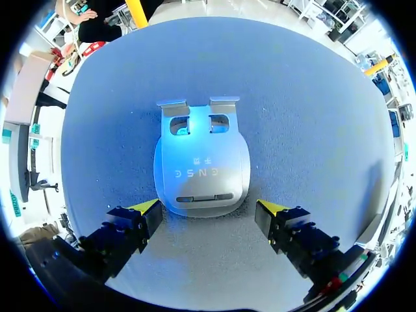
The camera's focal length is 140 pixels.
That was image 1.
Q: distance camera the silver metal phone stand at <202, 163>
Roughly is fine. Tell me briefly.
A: I'd estimate 10 cm.
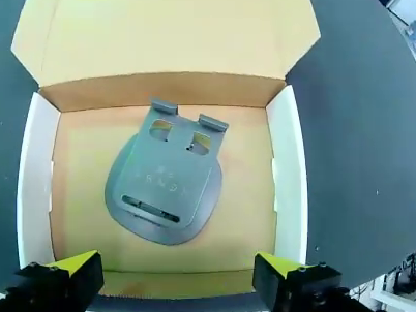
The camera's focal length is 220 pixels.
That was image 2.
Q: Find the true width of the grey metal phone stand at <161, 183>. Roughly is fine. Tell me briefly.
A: Looks like 8 cm.
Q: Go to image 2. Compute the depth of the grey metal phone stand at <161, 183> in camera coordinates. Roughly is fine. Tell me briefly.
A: Around 15 cm.
